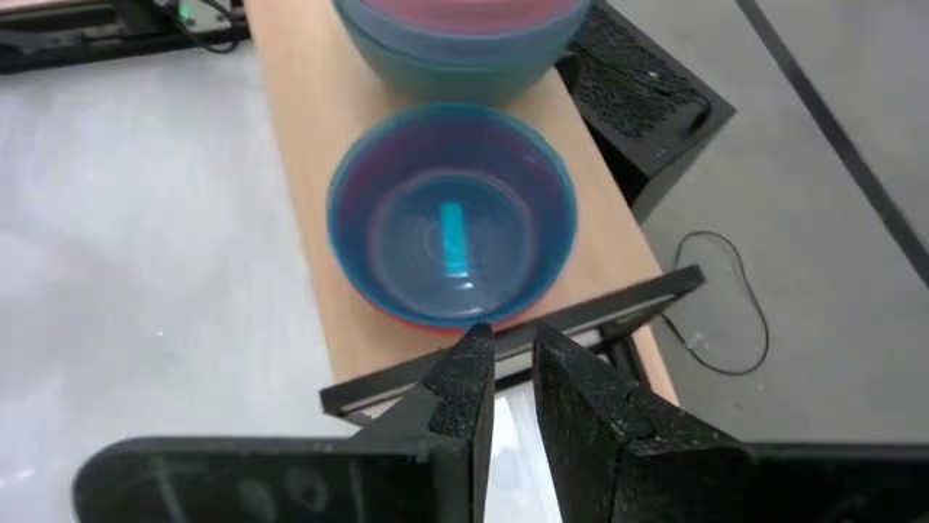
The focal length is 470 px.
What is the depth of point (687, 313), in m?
1.312
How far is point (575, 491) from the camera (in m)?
0.076
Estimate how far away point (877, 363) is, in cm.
129.8
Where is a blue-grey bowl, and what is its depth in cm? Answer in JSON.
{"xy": [399, 259], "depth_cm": 25.6}
